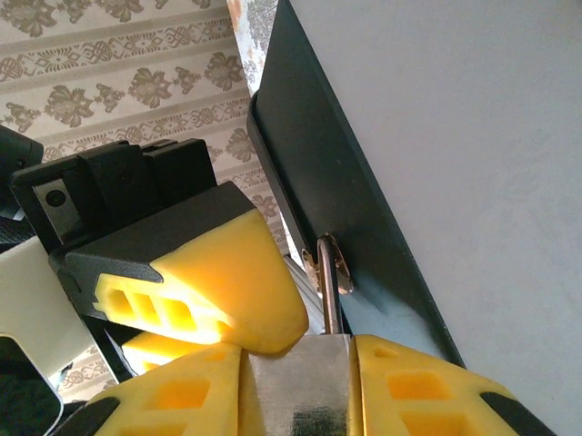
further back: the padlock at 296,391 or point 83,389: point 83,389
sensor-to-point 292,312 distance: 3.5 inches
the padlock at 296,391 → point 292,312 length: 0.8 inches
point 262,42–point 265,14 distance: 1.7 inches
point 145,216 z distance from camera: 5.4 inches
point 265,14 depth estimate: 17.1 inches
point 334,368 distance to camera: 3.1 inches
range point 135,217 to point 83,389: 28.8 inches
